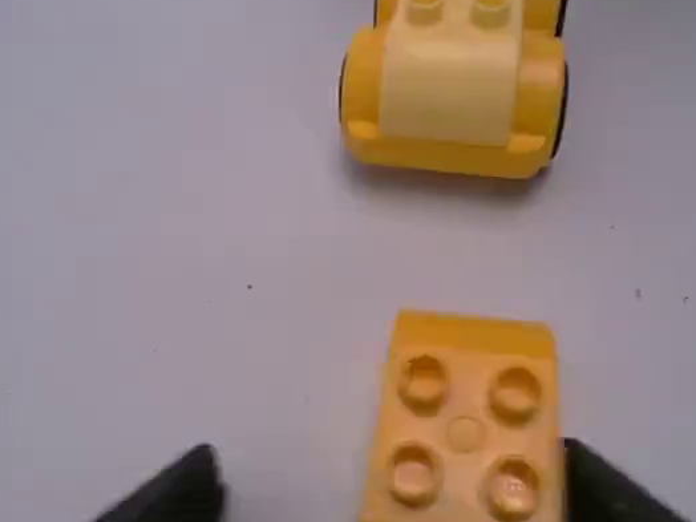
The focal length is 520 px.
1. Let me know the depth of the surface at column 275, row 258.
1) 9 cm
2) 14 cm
2)
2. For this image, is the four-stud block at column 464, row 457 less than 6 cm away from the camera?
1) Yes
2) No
2)
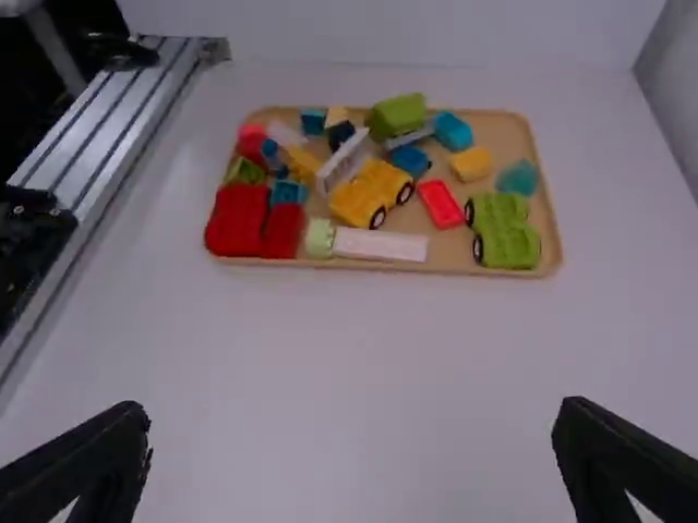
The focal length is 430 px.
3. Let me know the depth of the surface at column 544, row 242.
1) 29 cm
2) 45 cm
2)
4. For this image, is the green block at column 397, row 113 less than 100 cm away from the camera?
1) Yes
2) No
1)
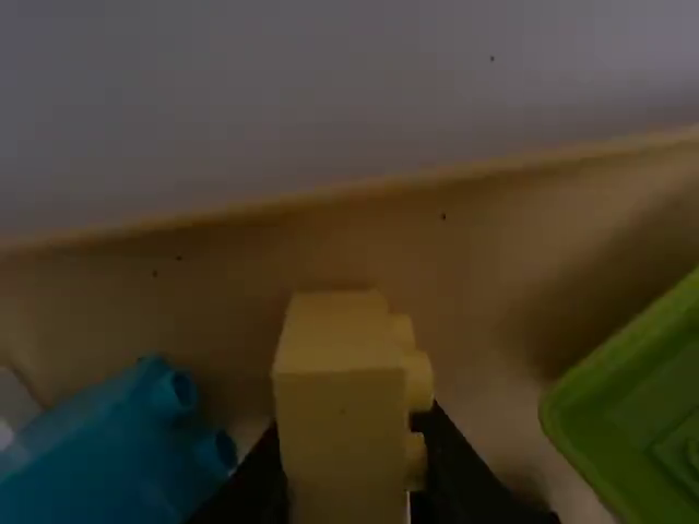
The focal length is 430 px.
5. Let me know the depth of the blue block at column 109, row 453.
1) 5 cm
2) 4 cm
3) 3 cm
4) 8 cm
4)
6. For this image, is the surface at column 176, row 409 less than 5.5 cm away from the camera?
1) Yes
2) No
2)
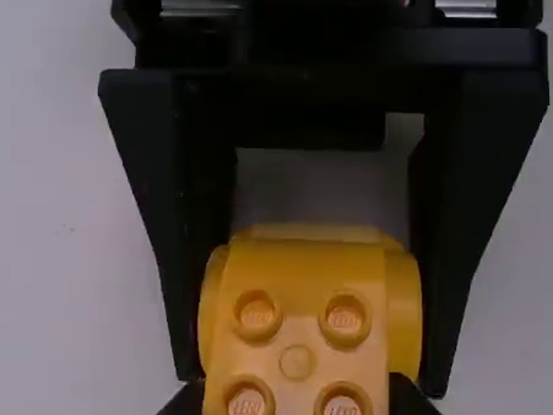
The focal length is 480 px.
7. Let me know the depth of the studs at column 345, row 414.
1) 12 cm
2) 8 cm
2)
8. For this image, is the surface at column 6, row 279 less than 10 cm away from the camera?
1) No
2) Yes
1)
